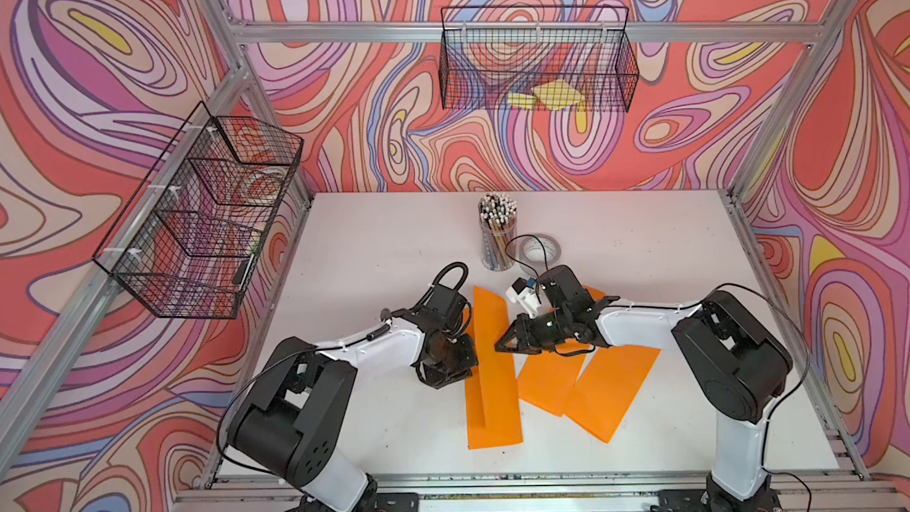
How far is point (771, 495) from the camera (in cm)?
76.7
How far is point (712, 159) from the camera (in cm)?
120.1
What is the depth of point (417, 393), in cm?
88.3
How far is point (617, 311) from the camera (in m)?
0.688
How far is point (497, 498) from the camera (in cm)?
78.0
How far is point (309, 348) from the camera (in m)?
0.495
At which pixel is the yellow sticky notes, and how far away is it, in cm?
(554, 94), 93.1 cm
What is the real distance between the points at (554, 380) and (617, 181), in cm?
60.3
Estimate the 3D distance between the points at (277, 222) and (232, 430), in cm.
77.1
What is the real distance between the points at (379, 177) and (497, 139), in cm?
34.5
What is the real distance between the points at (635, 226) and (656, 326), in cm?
60.5
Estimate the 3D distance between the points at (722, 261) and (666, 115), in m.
0.378
